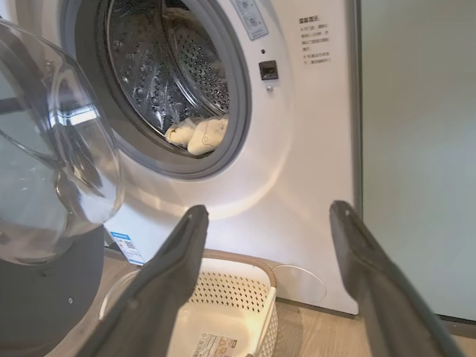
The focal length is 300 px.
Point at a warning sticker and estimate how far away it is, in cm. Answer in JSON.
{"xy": [215, 346], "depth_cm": 57.6}
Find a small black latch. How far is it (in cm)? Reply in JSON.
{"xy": [269, 73], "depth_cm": 36.1}
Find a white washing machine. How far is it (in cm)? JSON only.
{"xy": [210, 65], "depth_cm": 70.5}
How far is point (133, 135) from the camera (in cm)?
55.0
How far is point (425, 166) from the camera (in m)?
0.341
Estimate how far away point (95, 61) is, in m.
0.498
